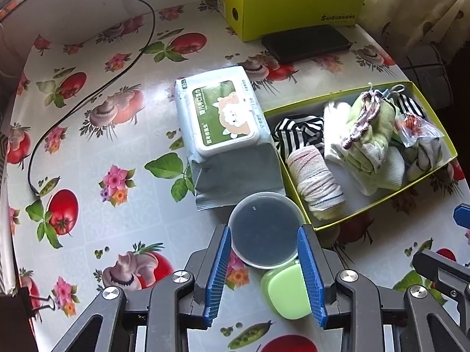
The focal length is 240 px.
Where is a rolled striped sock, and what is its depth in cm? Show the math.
Location: (316, 180)
Opposite edges: (295, 149), (335, 218)
Span in the image = sqrt((335 - 295)**2 + (218 - 149)**2) = 80 px
Actual span ~ 8.5 cm
Distance = focal length * actual span / span in the image = 240 * 8.5 / 80 = 25.5 cm
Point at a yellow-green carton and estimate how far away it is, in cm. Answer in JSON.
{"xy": [291, 3], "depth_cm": 33.3}
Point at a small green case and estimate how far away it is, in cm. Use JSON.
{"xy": [289, 292], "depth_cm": 18.5}
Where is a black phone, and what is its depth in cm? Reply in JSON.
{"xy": [306, 43], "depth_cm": 37.8}
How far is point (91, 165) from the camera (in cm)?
27.6
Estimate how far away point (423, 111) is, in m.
0.306
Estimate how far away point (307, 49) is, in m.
0.371
